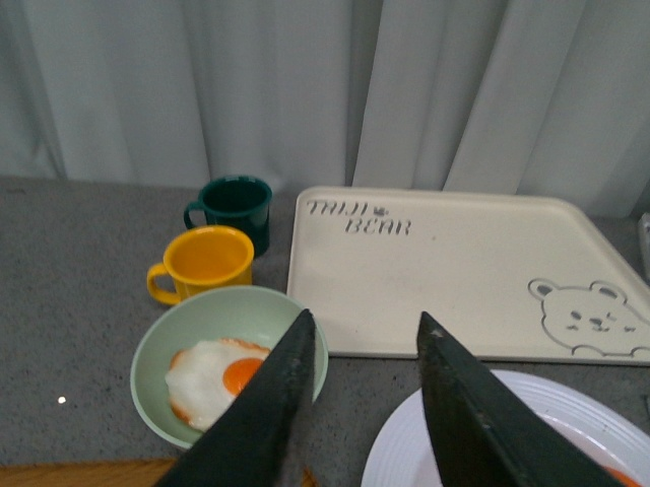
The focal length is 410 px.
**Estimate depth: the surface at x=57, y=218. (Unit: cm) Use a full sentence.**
Seen from the camera, the surface at x=57, y=218 lies at a depth of 49.8 centimetres.

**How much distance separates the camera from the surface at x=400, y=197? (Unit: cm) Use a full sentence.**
The distance from the camera to the surface at x=400, y=197 is 55.7 centimetres.

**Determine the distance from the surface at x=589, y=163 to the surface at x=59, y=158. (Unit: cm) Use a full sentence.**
A string stretched from the surface at x=589, y=163 to the surface at x=59, y=158 would measure 71.4 centimetres.

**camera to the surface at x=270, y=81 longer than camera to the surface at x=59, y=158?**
no

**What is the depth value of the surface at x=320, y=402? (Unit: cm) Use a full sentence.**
The camera is separated from the surface at x=320, y=402 by 32.0 centimetres.

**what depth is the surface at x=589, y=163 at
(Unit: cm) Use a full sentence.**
The picture puts the surface at x=589, y=163 at a depth of 52.2 centimetres.

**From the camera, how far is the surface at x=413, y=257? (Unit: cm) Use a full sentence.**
In this image, the depth of the surface at x=413, y=257 is roughly 46.9 centimetres.

